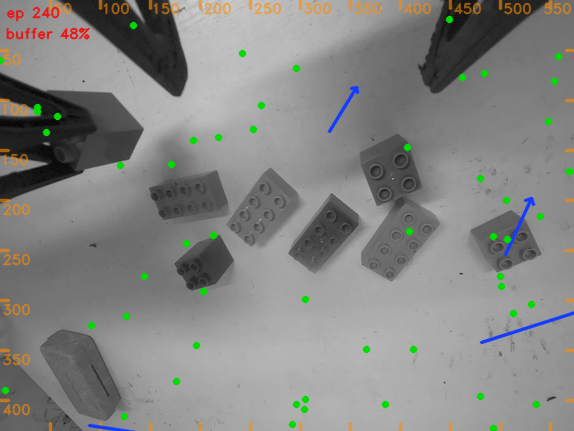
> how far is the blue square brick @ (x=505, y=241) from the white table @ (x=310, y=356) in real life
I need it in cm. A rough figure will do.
The white table @ (x=310, y=356) and the blue square brick @ (x=505, y=241) are 24 centimeters apart.
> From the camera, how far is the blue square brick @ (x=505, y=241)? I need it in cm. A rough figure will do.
Looking through the camera, the blue square brick @ (x=505, y=241) is about 17 centimeters away.
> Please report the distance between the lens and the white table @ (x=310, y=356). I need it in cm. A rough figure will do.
The depth of the white table @ (x=310, y=356) is 30 centimeters.
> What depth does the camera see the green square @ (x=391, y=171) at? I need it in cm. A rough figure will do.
The depth of the green square @ (x=391, y=171) is 16 centimeters.
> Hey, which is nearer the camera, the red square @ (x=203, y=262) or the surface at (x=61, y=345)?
The red square @ (x=203, y=262) and the surface at (x=61, y=345) differ in depth, and the closer of them is the red square @ (x=203, y=262).
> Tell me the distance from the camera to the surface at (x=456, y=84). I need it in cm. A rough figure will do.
The distance from the camera to the surface at (x=456, y=84) is 16 centimeters.
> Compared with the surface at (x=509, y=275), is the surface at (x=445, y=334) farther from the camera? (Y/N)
Y
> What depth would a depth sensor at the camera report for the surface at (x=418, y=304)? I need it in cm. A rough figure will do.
The camera sees the surface at (x=418, y=304) at a depth of 23 centimeters.
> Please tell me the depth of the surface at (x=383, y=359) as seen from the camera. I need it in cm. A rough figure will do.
Seen from the camera, the surface at (x=383, y=359) lies at a depth of 27 centimeters.
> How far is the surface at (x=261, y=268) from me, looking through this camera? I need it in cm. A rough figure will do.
The image puts the surface at (x=261, y=268) at a depth of 26 centimeters.
